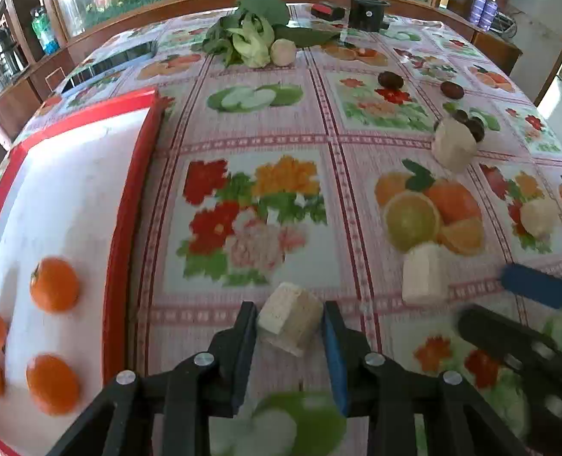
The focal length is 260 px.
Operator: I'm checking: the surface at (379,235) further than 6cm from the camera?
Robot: yes
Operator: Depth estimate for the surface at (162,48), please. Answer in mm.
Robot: 316mm
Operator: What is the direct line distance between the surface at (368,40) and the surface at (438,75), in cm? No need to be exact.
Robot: 12cm
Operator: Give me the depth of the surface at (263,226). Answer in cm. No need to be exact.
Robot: 15cm
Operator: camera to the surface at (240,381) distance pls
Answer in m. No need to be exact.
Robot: 0.07m
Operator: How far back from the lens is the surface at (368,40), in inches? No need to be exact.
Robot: 12in
